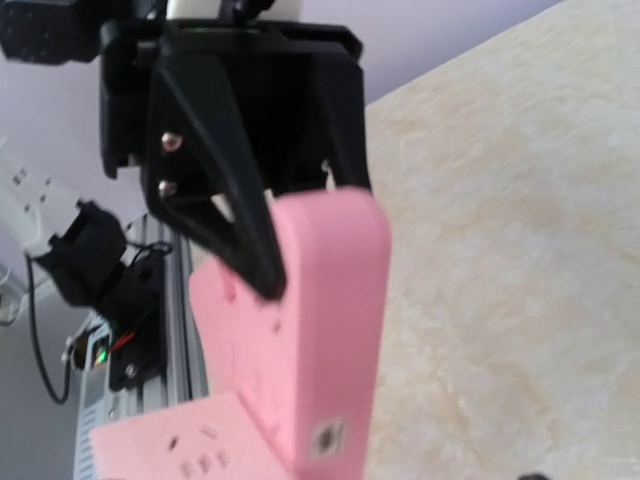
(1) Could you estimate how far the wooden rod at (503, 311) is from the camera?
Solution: No wooden rod in view
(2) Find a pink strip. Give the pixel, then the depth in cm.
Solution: (318, 331), 14.1 cm
